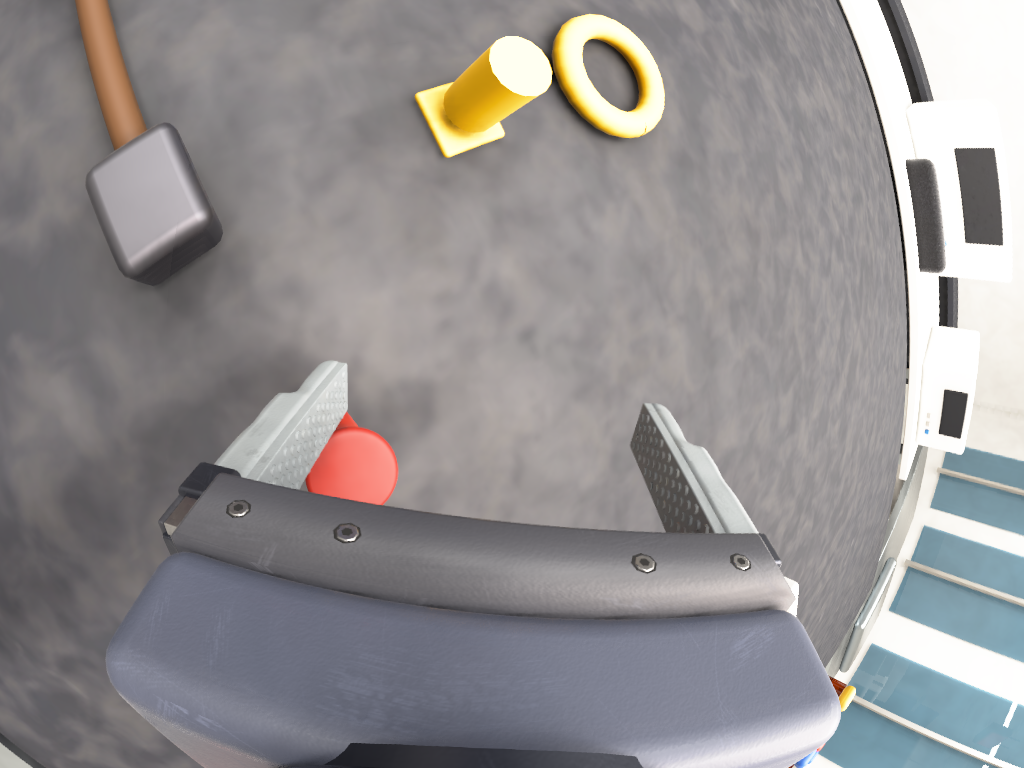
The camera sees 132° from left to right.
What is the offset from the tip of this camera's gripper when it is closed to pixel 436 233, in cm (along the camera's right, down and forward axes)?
(-3.8, -9.7, 8.5)

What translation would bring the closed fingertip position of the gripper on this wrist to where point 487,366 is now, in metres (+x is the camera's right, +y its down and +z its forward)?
(-0.009, -0.019, 0.117)

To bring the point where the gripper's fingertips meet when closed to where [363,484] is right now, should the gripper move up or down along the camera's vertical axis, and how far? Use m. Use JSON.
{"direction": "down", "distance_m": 0.029}

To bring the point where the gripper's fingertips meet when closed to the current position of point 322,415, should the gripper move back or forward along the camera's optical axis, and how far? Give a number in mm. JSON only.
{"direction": "back", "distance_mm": 30}

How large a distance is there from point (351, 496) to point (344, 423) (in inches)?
1.44

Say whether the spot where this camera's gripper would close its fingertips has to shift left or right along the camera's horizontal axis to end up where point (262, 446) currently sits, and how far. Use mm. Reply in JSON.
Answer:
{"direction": "left", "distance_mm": 57}

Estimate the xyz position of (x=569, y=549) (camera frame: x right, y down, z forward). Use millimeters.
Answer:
(10, 28, 72)

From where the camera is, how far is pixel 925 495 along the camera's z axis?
3.108m

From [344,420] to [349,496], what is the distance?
4.2 centimetres

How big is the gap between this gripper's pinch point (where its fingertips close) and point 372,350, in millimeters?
109

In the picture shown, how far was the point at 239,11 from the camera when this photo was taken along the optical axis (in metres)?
0.158

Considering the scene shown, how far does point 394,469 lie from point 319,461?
0.029 m

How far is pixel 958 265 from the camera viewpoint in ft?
4.888

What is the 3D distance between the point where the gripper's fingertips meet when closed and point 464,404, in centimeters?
11.5

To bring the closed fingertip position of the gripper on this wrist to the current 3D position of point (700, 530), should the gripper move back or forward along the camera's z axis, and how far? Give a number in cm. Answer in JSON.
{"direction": "back", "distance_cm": 5.8}

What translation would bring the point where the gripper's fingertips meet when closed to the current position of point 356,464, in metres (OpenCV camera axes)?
(-0.050, 0.021, -0.010)

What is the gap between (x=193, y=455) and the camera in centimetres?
19.5

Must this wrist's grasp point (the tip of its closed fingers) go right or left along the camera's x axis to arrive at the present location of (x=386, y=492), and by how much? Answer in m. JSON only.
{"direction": "left", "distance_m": 0.041}

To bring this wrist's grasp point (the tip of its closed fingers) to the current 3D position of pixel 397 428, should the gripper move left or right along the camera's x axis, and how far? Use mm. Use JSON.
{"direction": "left", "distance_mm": 61}

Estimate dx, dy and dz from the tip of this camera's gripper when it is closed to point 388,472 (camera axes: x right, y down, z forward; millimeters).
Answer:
(-40, 25, -3)
